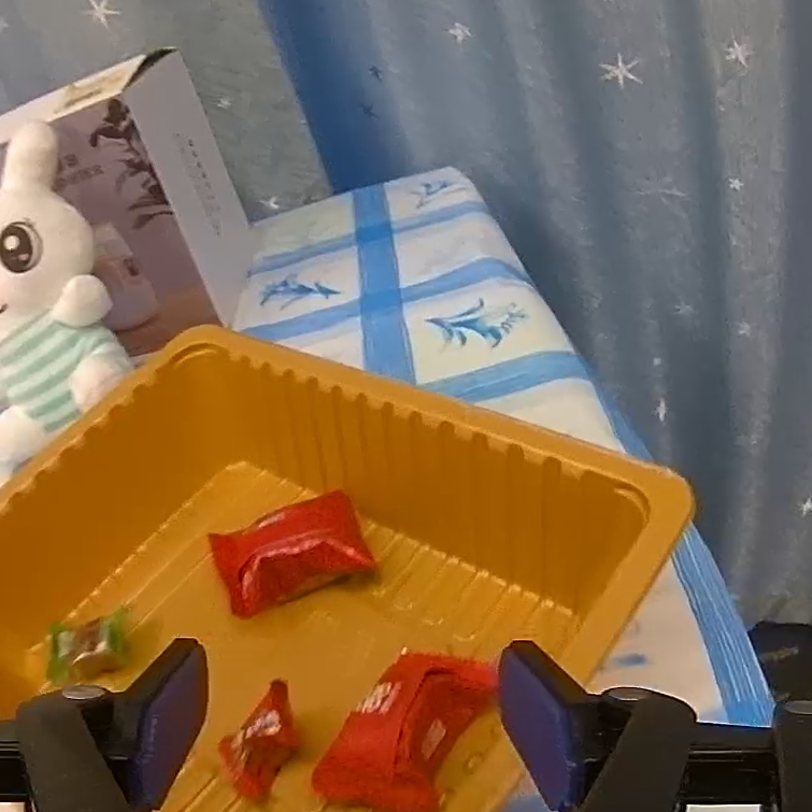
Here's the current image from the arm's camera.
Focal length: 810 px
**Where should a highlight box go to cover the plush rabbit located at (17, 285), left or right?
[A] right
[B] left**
B

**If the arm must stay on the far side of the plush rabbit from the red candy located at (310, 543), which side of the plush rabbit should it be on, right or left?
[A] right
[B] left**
B

